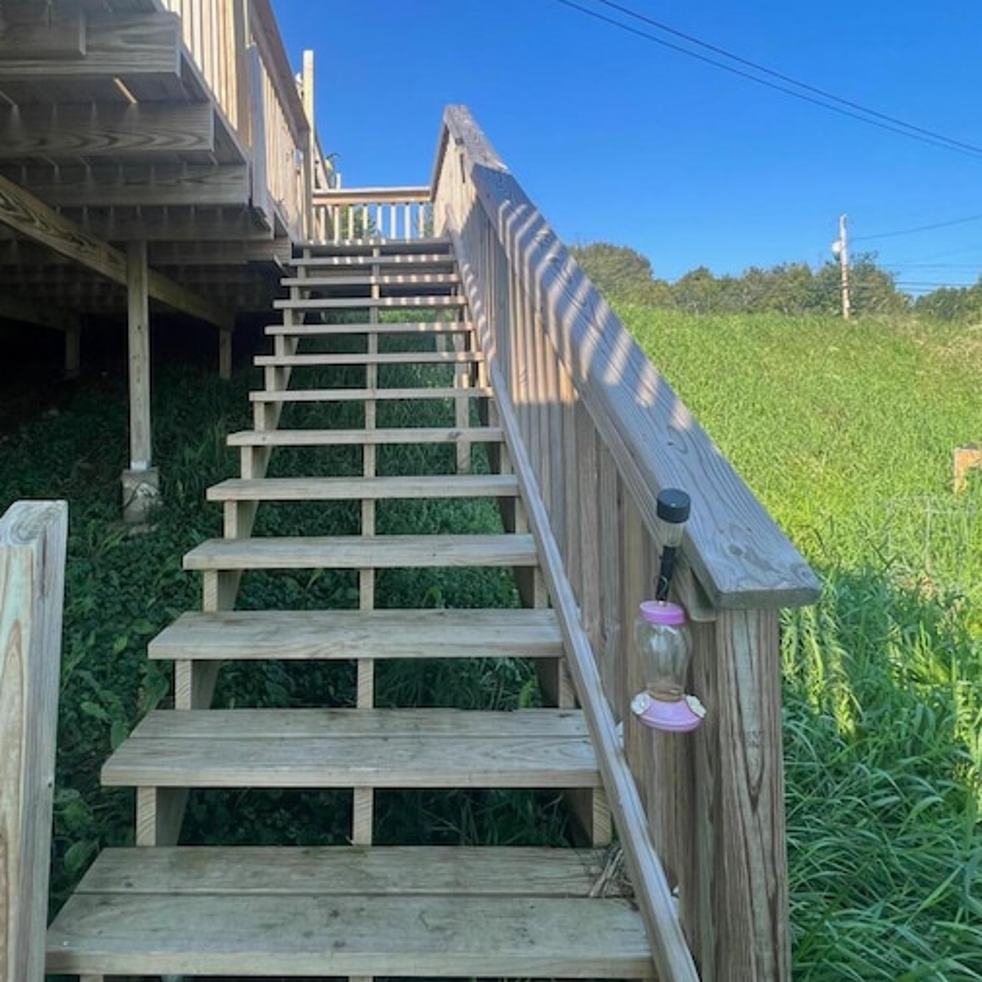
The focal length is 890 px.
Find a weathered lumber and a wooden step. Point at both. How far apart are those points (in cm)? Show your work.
Weathered lumber: at (6, 850), depth ≈ 104.2 cm
Wooden step: at (333, 916), depth ≈ 124.9 cm
Gap across the image ≈ 42.0 cm
Depth gap = 124.9 - 104.2 = 20.7 cm
Distance = √(gap across the image² + depth gap²) = √(42.0² + 20.7²) = 46.8 cm
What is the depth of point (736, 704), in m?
1.012
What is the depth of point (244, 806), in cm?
166.6
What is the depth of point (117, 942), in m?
1.210
